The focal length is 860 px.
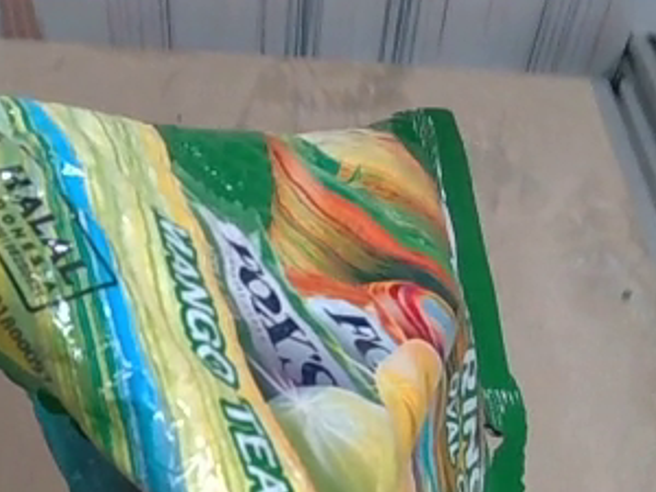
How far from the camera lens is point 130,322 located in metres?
0.069

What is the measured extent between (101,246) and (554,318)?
0.399m

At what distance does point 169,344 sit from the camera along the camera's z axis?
0.070m

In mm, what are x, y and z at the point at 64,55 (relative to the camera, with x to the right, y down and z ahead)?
(-185, -132, 599)

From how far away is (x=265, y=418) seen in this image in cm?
7.2

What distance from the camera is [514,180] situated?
1.741ft

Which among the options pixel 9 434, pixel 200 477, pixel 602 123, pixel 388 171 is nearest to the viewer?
pixel 200 477

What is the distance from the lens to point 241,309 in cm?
8.4

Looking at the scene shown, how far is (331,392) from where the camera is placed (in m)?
0.085

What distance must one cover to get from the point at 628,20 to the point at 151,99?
36.6 cm

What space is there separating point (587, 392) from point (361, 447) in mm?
353

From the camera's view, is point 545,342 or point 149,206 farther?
point 545,342

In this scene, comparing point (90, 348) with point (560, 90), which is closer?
point (90, 348)

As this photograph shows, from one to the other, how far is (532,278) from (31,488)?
10.90 inches

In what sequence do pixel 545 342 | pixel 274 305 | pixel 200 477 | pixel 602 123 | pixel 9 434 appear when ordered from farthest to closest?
pixel 602 123 > pixel 545 342 > pixel 9 434 > pixel 274 305 > pixel 200 477

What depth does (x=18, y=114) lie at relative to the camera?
0.076 meters

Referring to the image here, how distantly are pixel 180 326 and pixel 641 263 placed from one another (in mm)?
449

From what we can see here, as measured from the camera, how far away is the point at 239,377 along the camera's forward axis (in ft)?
0.244

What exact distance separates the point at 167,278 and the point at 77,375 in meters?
0.013

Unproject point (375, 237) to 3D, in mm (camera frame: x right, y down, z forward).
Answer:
(6, -1, 123)

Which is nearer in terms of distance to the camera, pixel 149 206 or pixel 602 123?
pixel 149 206

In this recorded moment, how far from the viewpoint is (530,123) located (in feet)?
1.894

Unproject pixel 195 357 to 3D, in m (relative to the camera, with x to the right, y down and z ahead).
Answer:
(-0.011, 0.009, 0.071)
